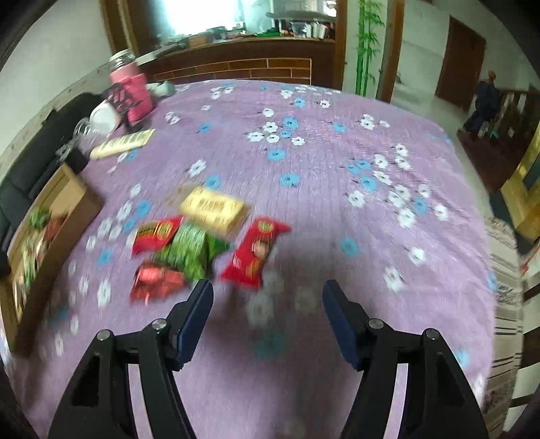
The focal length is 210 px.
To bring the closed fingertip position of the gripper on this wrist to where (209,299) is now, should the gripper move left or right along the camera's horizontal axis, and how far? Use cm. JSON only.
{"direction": "left", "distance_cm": 3.3}

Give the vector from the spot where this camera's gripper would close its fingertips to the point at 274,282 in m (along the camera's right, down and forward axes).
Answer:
(0.004, 0.006, 0.030)

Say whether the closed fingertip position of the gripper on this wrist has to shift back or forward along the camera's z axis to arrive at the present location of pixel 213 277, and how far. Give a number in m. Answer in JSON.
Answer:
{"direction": "forward", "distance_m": 0.034}

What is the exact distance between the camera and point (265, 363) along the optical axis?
0.125 meters

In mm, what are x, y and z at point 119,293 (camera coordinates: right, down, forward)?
(-143, 63, 156)

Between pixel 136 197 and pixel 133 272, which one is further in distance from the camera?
pixel 136 197

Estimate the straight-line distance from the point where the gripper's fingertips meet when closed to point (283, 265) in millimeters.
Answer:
40

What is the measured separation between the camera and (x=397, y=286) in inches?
5.68

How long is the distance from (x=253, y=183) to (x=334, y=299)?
6.18 inches

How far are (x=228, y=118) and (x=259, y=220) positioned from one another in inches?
8.63

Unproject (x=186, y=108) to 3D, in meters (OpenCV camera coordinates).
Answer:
(-0.161, -0.239, 0.343)

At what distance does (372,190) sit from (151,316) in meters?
0.246

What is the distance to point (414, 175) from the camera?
20.2cm

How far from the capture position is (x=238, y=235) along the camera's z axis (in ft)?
0.606

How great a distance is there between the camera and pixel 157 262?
0.140 m

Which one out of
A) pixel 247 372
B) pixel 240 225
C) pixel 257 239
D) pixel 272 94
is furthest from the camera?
pixel 272 94

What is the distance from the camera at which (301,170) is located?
226 mm

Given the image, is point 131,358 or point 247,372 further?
point 247,372

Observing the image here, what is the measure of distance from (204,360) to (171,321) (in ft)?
0.252

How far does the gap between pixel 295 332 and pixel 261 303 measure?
3.4 cm

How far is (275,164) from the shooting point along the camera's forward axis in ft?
0.769

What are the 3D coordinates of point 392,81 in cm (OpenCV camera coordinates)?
(58.3, -68.8, 65.8)

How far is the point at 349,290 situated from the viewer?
0.490ft

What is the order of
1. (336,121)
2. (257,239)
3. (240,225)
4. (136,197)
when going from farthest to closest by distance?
1. (336,121)
2. (136,197)
3. (240,225)
4. (257,239)

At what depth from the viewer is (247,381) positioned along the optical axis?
0.385 feet

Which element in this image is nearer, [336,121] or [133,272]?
[133,272]

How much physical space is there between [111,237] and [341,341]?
0.803ft
